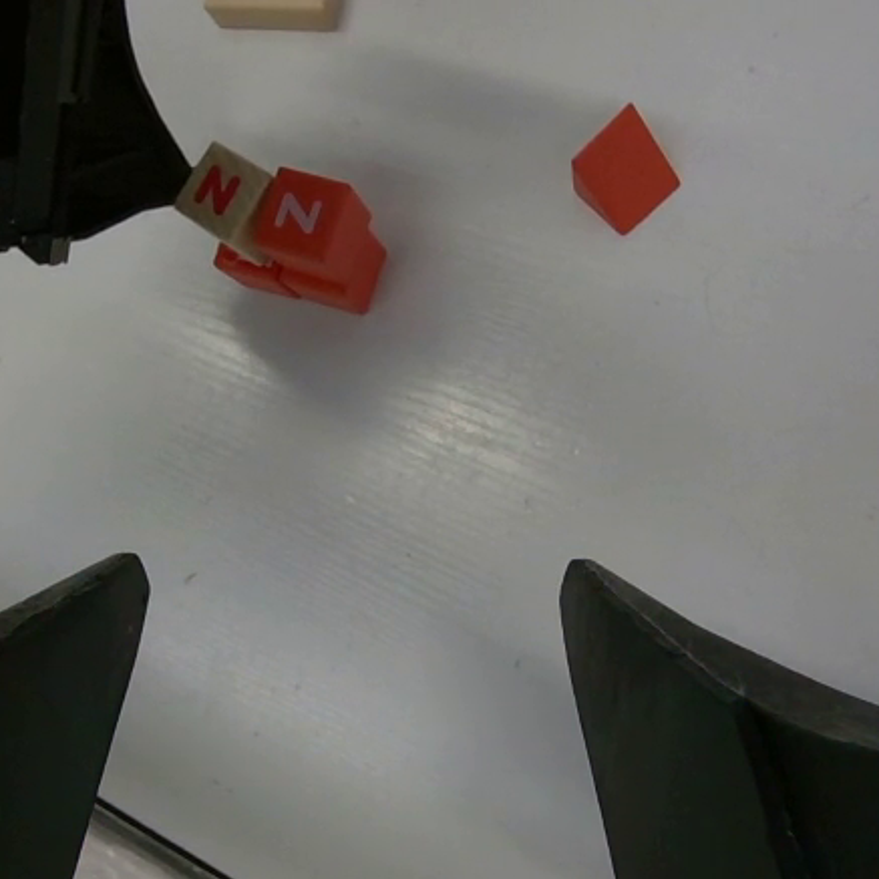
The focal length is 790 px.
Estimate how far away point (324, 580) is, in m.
0.330
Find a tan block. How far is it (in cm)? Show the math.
Position in the image: (226, 188)
Edges: (217, 236), (260, 168)
Size in pixels = √((260 − 217)² + (236 − 168)²) = 80 px
True size ≈ 2.9 cm
Distance = focal length × true size ÷ size in pixels = 790 × 2.9 ÷ 80 = 28.6 cm
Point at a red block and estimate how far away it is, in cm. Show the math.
Position in the image: (624, 173)
Edges: (594, 139), (660, 204)
Size in pixels = √((660 − 594)² + (204 − 139)²) = 93 px
True size ≈ 3.6 cm
Distance = focal length × true size ÷ size in pixels = 790 × 3.6 ÷ 93 = 30.6 cm
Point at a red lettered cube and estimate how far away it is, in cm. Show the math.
Position in the image: (262, 278)
Edges: (216, 259), (282, 282)
Size in pixels = √((282 − 216)² + (282 − 259)²) = 70 px
True size ≈ 3.0 cm
Distance = focal length × true size ÷ size in pixels = 790 × 3.0 ÷ 70 = 33.9 cm
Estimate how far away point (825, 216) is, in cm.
28.5
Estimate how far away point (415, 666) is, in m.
0.317
